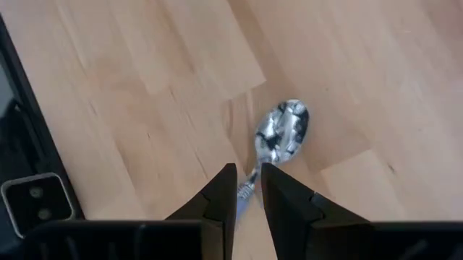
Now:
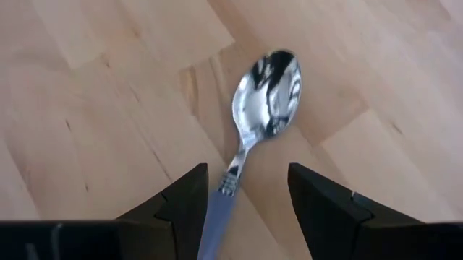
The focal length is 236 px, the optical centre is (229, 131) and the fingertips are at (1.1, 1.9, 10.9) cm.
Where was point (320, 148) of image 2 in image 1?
[319, 175]
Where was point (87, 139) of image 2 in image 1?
[159, 145]
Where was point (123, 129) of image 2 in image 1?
[180, 141]
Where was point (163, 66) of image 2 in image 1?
[210, 97]
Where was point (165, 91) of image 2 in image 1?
[210, 117]
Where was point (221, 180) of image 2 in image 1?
[241, 185]
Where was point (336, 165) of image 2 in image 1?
[329, 190]
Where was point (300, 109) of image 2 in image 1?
[309, 142]
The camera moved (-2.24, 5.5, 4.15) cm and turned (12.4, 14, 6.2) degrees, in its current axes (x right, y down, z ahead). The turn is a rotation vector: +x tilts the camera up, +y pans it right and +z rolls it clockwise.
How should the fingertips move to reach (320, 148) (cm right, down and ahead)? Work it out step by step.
In image 1: (319, 175)
Lens distortion: small
With the camera's turn undone = (319, 175) rotated by (-12.4, -14, -6.2) degrees = (268, 219)
Parallax in y = 219 - 148 = 71 px
Pixels from centre = 219 - 131 = 88 px
Depth = (focal length * move down - pixels from centre * move ahead) / parallax = (236 * 5.5 - 88 * 4.15) / 71 = (1298 - 365.2) / 71 = 932.8 / 71 = 13.1 cm
Right of the camera = (x - centre x) * depth / focal length = (320 - 229) * 13.1 / 236 = 5.1 cm
Down from the camera = (y - centre y) * depth / focal length = (148 - 131) * 13.1 / 236 = 0.9 cm
Offset = (right, down, depth) - fingertips = (5.1, 0.9, 13.1) - (1.1, 1.9, 10.9) = (4.0, -1.0, 2.2) cm
If I closed now, would that point be between the fingertips? no
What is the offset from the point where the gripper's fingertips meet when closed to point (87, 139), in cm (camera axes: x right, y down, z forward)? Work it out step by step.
In image 1: (159, 145)
Lens distortion: small
With the camera's turn undone = (159, 145) rotated by (-12.4, -14, -6.2) degrees = (90, 215)
Parallax in y = 215 - 139 = 76 px
Pixels from centre = 215 - 131 = 84 px
Depth = (focal length * move down - pixels from centre * move ahead) / parallax = (236 * 5.5 - 84 * 4.15) / 76 = (1298 - 348.6) / 76 = 949.4 / 76 = 12.5 cm
Right of the camera = (x - centre x) * depth / focal length = (87 - 229) * 12.5 / 236 = -7.5 cm
Down from the camera = (y - centre y) * depth / focal length = (139 - 131) * 12.5 / 236 = 0.4 cm
Offset = (right, down, depth) - fingertips = (-7.5, 0.4, 12.5) - (1.1, 1.9, 10.9) = (-8.6, -1.5, 1.6) cm
If I closed now, would that point be between the fingertips? no
